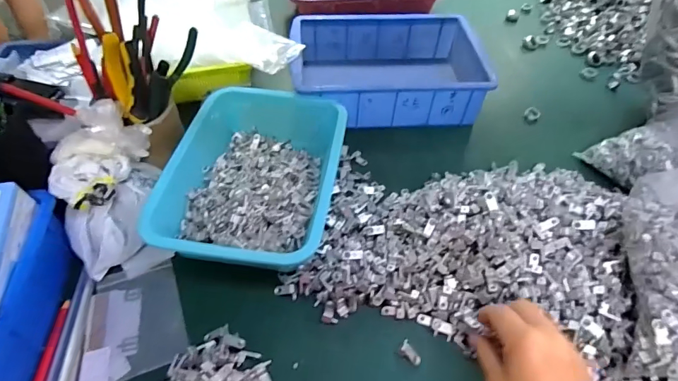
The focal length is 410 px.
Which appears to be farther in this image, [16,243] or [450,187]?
[450,187]

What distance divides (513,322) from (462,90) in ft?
1.240

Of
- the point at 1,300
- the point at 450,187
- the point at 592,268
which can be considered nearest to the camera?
the point at 1,300

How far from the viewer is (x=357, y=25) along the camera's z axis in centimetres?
71.1

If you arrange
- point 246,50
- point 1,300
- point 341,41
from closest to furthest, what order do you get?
point 1,300, point 246,50, point 341,41

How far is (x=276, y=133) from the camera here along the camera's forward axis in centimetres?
60.7

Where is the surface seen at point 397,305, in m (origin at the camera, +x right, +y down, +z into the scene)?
(0.063, 0.124, 0.443)

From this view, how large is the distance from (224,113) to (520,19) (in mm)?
674

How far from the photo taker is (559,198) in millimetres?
501

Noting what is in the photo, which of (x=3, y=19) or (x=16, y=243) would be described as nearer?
(x=16, y=243)

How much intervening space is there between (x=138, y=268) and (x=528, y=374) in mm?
417

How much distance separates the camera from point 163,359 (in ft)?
1.377

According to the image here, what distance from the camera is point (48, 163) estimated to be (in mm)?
451

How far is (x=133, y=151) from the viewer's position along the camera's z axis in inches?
18.37

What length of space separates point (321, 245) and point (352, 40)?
0.412 metres

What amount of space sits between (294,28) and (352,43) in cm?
11.0

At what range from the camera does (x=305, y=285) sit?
45.7 centimetres

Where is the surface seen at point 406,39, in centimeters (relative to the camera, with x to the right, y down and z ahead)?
(12.1, -27.1, 73.6)

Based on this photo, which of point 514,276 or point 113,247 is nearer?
point 514,276

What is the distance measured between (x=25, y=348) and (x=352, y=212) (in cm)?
35.3

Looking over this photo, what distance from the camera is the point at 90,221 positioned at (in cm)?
45.2

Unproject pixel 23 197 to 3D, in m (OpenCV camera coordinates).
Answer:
(-0.318, 0.007, 0.414)

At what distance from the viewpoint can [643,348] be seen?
0.384m
